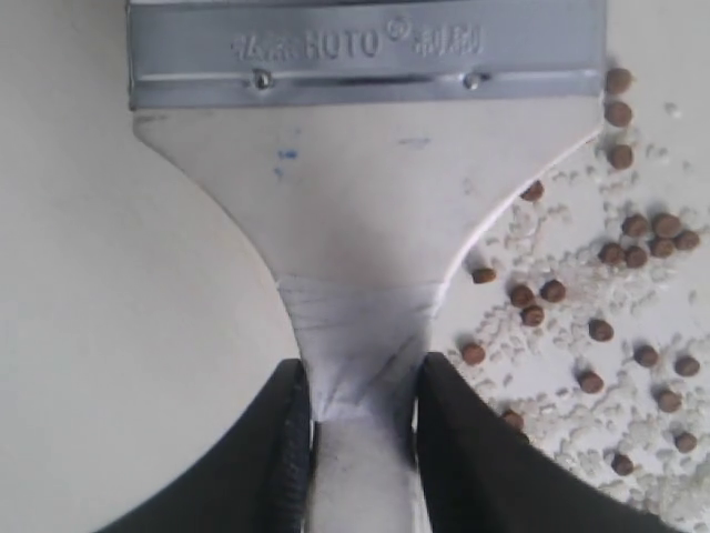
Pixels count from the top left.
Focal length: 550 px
Input: Could you work out the distance between the silver ferrule at pixel (366, 50) and the paint brush at pixel (366, 200)?
Output: 27 mm
Input: Camera-to-silver ferrule at pixel (366, 50) range?
Output: 99 mm
Input: Am I right that point (338, 401) is closer to the camera than point (467, 341), or not?
Output: Yes
Input: how far is it point (236, 460) to point (234, 474)
Output: 4 mm
Input: The paint brush at pixel (366, 200) — depth?
Output: 105 mm
Input: Give me the range from the camera to point (617, 304).
Output: 190 mm
